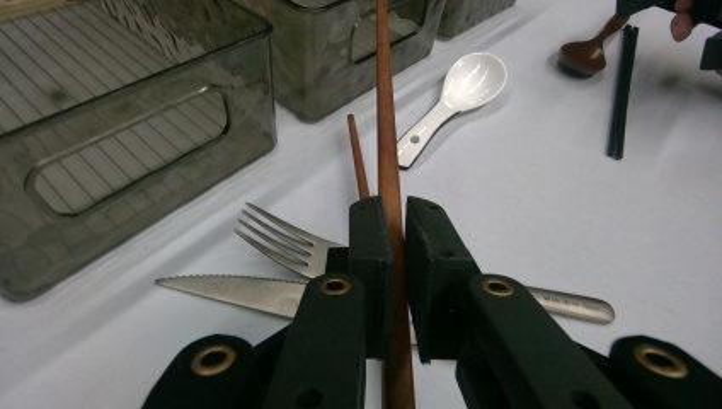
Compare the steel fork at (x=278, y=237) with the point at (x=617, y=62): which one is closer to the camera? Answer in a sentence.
Measured from the camera, the closer of the steel fork at (x=278, y=237) and the point at (x=617, y=62) is the steel fork at (x=278, y=237).
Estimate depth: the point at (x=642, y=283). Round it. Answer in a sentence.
The point at (x=642, y=283) is at a depth of 20 cm.
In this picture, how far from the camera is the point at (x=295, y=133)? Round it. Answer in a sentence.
In camera coordinates, the point at (x=295, y=133) has a depth of 25 cm.
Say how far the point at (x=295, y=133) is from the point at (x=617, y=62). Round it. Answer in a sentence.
The vector from the point at (x=295, y=133) to the point at (x=617, y=62) has a length of 32 cm.
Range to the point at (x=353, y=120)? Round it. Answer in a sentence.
The depth of the point at (x=353, y=120) is 25 cm.
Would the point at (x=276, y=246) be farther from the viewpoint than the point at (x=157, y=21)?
no
